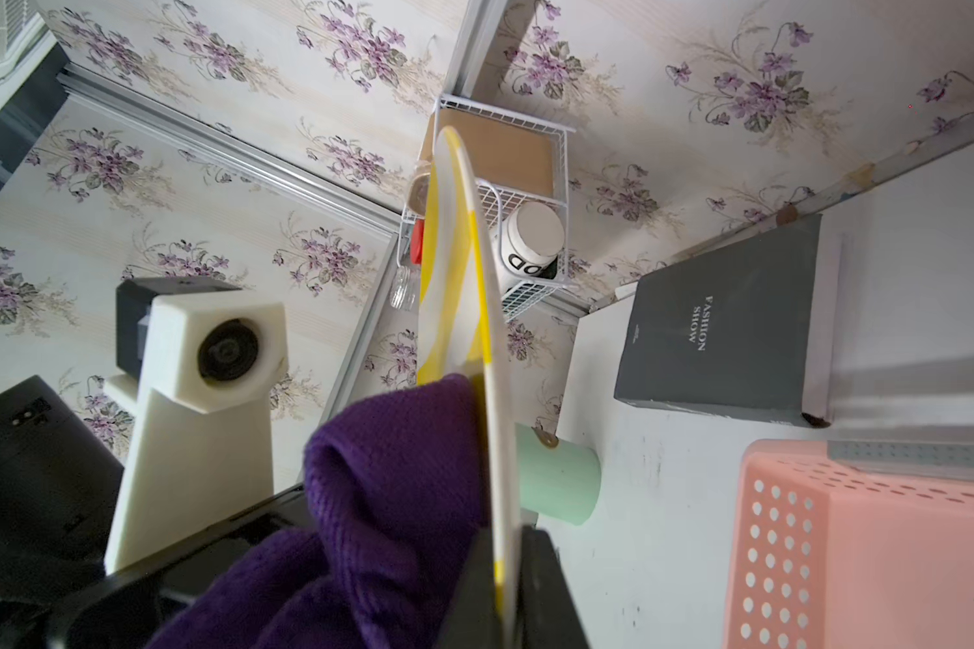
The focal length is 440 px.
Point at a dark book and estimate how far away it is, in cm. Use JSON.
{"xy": [730, 320], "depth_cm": 45.5}
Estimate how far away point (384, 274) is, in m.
0.794
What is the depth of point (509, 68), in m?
0.485
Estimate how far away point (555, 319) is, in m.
0.929
